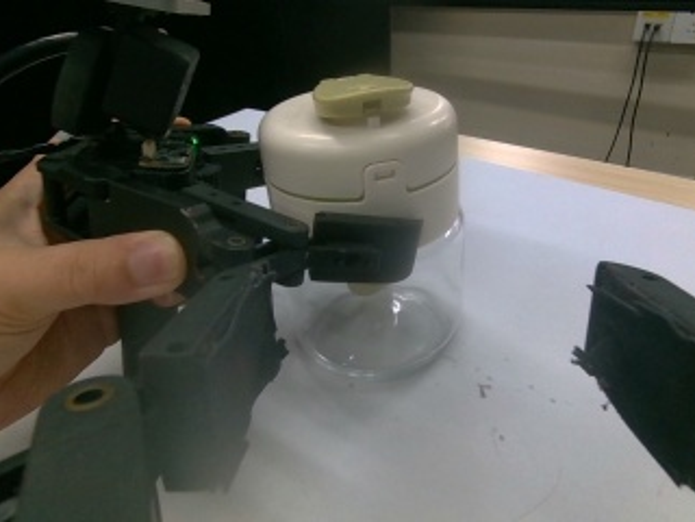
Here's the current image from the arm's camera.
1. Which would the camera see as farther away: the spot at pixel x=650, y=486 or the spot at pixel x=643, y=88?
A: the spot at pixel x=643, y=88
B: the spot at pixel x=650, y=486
A
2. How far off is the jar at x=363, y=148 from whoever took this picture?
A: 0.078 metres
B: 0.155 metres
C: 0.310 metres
B
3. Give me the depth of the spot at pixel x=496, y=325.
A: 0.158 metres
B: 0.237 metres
B
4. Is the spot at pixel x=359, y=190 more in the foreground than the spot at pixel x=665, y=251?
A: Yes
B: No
A
